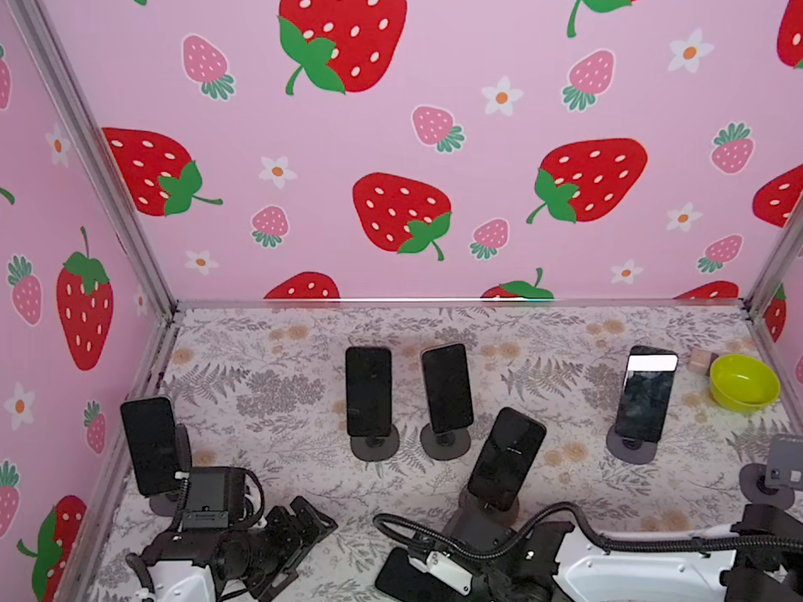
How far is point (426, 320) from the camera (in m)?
1.21
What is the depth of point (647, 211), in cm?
111.9
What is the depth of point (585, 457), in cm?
102.0
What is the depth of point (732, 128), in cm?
99.7
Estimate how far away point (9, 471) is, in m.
0.81
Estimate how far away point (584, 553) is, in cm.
59.7
